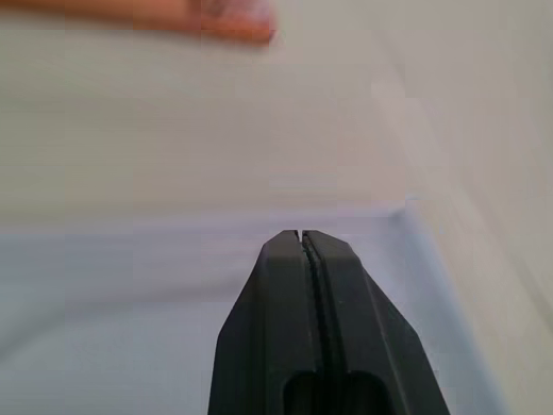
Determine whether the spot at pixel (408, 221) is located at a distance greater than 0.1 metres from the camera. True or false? True.
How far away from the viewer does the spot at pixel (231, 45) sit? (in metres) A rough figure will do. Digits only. 0.22
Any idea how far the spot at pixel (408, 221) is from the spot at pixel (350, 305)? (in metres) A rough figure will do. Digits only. 0.16
